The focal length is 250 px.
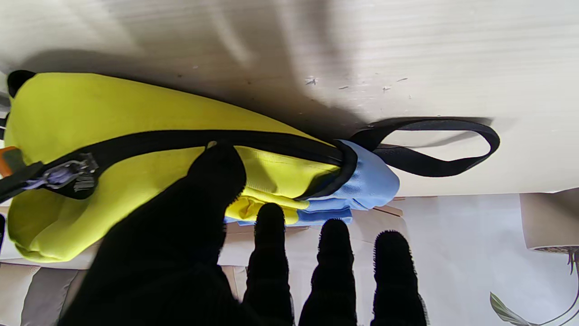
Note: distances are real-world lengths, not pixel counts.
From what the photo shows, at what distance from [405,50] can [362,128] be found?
0.097 meters

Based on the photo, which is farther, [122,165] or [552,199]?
[552,199]

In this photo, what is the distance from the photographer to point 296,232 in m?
0.638

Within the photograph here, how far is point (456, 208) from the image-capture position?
64.3cm

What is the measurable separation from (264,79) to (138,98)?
0.241 ft

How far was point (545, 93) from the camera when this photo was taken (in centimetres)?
16.9

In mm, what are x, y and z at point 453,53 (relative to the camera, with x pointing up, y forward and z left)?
(62, 134, -96)

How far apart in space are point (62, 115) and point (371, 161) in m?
0.200

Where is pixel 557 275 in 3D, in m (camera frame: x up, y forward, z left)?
(-0.253, 0.565, -0.661)

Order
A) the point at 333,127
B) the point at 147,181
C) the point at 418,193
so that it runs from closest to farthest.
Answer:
the point at 147,181
the point at 333,127
the point at 418,193

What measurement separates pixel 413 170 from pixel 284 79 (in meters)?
0.190

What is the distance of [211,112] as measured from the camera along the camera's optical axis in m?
0.141

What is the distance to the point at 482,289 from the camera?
1.925 feet

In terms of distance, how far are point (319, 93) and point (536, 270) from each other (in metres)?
0.777

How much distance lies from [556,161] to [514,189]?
22.8cm

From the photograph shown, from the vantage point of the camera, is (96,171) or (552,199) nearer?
(96,171)

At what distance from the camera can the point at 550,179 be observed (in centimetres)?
41.6

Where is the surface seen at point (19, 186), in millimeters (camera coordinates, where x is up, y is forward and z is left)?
(-8, 108, 114)

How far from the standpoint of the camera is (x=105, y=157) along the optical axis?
0.374 feet

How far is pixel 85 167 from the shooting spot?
11.2 centimetres

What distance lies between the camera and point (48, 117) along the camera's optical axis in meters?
0.123

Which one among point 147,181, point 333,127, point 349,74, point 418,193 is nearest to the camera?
point 147,181
